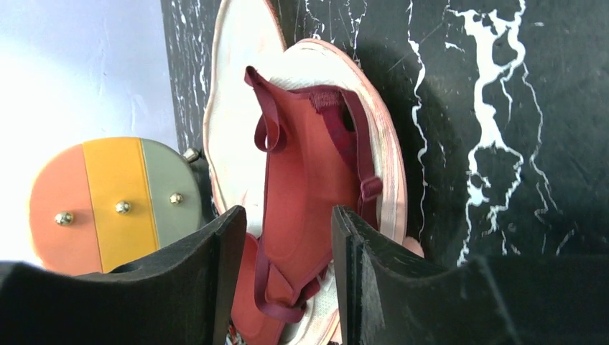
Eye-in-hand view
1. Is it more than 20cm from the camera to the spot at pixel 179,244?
No.
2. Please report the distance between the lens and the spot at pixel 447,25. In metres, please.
~0.149m.
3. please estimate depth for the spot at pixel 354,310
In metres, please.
~0.093m.
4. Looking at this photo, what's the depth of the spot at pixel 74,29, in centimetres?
~62.3cm.
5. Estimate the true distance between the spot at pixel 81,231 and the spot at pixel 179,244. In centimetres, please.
~45.3cm.
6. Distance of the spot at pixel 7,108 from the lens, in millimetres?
~588mm.
